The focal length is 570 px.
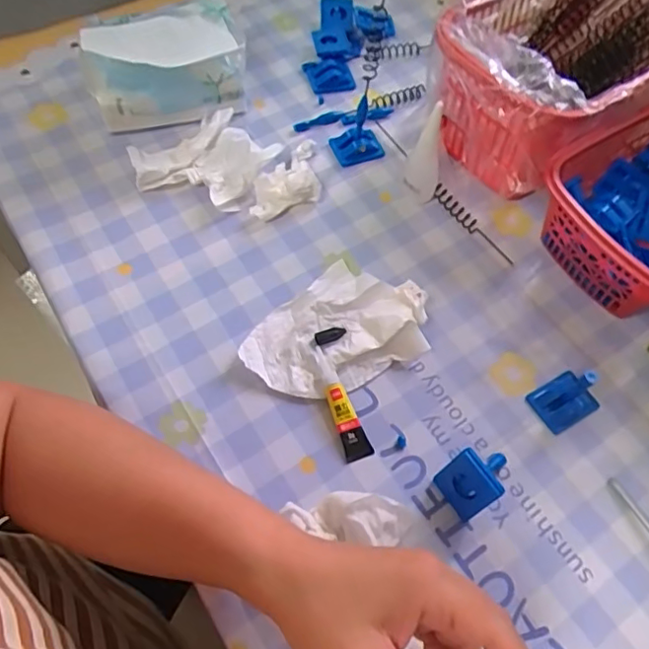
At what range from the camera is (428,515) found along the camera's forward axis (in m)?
0.374

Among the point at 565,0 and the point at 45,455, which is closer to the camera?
the point at 45,455

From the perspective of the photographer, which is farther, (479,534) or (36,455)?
(479,534)

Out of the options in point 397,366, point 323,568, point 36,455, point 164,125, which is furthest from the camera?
point 164,125

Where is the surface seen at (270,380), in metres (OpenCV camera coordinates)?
(-0.039, 0.041, 0.413)

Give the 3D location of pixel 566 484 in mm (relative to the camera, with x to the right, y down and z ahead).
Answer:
(166, 110, 387)

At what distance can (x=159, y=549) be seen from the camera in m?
0.310

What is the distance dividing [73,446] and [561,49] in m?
0.528

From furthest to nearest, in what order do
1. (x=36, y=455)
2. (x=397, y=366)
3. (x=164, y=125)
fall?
1. (x=164, y=125)
2. (x=397, y=366)
3. (x=36, y=455)

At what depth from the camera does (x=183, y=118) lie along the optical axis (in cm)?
52.8

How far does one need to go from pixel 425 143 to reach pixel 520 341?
178 mm

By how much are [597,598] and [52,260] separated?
461 millimetres

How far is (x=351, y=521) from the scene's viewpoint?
13.87 inches

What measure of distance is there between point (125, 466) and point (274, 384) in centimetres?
12.5

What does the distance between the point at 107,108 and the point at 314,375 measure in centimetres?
31.1

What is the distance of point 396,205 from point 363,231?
0.132ft

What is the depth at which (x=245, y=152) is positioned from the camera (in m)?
0.492

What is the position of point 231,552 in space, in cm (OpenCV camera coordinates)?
(-4.7, 11.6, 28.7)

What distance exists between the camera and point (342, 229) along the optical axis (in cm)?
48.8

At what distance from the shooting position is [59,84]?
0.572m

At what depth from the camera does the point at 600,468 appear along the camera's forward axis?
1.290 ft

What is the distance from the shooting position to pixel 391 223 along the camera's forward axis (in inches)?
19.37

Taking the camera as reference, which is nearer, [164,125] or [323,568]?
[323,568]
